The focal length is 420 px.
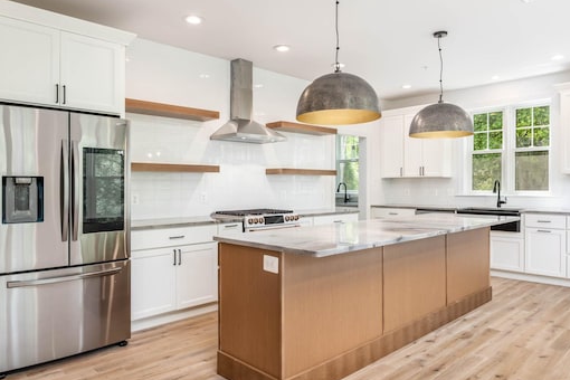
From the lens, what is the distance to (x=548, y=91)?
216 inches

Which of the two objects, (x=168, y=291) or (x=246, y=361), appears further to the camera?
(x=168, y=291)

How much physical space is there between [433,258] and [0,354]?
126 inches

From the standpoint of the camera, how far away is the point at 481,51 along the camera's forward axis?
14.8ft

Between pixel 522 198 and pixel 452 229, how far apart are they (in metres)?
3.33

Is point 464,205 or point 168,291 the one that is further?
point 464,205

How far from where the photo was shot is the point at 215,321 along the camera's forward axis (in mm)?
3878

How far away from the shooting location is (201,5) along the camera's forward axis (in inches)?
135

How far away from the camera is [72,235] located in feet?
9.79

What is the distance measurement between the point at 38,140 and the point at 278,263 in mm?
1850

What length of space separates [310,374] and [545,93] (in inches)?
200

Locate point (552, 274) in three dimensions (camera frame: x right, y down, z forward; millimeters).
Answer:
(3227, 1016, 4986)

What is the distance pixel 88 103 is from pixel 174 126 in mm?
1334

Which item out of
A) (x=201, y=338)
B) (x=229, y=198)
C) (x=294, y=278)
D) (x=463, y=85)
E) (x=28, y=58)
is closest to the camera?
(x=294, y=278)

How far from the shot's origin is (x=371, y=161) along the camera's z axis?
6.92 metres

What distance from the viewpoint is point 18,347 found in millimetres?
2789

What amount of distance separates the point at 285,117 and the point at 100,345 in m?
3.51

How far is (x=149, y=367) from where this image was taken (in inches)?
114

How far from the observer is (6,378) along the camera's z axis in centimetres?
274

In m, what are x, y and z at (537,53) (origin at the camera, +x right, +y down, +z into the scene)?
(2.76, -1.50, 4.55)

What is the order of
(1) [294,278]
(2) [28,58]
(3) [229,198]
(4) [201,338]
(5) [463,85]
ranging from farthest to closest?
(5) [463,85]
(3) [229,198]
(4) [201,338]
(2) [28,58]
(1) [294,278]

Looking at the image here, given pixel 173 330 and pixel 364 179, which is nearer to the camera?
pixel 173 330

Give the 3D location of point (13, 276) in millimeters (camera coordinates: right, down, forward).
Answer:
(-1760, 563, 2776)
